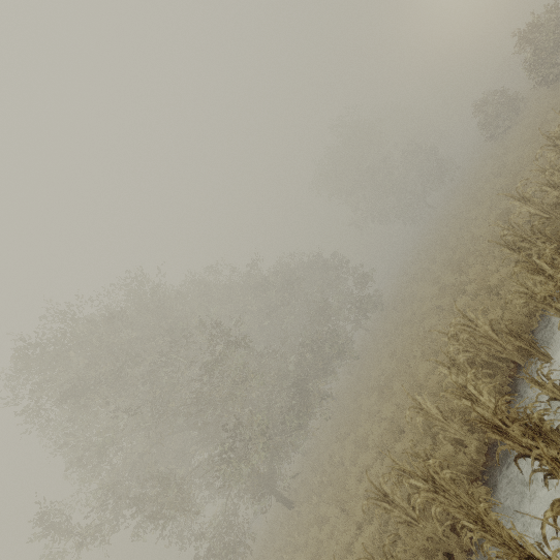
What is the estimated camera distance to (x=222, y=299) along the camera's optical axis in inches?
1014

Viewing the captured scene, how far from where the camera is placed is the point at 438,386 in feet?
31.5

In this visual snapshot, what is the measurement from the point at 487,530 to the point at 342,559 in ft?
21.4

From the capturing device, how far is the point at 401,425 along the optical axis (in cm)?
1127

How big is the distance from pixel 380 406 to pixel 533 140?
14.7m

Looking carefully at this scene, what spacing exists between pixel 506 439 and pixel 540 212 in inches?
259

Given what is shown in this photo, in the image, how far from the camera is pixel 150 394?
1686 centimetres

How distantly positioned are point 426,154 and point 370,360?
2871 cm

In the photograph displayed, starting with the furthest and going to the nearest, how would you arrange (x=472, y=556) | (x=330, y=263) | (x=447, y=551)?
(x=330, y=263) → (x=447, y=551) → (x=472, y=556)

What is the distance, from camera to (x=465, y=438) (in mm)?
7010

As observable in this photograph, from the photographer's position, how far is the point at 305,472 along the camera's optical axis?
73.7 ft

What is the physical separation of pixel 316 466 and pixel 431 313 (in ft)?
37.3

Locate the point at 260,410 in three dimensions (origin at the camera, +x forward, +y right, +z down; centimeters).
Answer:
(2236, -126, 869)

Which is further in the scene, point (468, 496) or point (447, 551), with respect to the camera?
point (447, 551)

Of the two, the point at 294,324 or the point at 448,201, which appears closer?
the point at 294,324

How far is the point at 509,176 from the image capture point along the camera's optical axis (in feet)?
52.1

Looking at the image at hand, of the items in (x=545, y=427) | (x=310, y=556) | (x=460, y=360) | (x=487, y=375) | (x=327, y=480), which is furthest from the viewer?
(x=327, y=480)

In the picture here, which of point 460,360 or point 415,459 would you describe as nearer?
point 460,360

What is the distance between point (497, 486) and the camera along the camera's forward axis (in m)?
6.09

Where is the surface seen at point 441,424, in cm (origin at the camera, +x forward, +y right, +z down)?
(736, 359, 318)

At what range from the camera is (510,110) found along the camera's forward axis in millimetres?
24536

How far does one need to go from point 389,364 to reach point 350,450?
5.18m
